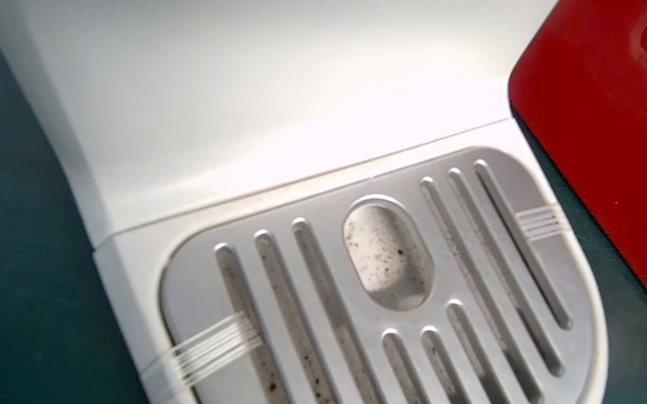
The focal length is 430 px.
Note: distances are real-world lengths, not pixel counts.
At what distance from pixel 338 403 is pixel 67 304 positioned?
0.066 m

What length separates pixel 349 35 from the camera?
0.291 feet

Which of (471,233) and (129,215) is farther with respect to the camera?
(471,233)

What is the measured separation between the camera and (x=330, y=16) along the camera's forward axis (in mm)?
84

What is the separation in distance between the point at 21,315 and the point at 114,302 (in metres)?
0.031

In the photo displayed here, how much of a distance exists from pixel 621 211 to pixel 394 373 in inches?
4.87

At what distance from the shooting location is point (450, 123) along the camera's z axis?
120mm

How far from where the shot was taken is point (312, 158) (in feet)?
0.342

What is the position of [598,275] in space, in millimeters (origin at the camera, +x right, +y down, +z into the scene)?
(107, 27, 159)

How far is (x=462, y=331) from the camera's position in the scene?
0.338ft

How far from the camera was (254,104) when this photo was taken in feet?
0.297

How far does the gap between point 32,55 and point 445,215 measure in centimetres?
8.9

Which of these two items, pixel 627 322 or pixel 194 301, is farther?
pixel 627 322

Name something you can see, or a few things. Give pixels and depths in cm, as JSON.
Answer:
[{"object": "coffee machine", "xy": [282, 30], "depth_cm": 8.2}]

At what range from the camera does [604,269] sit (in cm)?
16.1

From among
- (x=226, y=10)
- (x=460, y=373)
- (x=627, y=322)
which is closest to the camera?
(x=226, y=10)

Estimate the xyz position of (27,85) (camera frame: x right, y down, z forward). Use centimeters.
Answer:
(-4.5, -1.7, 7.3)

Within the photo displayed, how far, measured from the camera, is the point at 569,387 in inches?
3.87
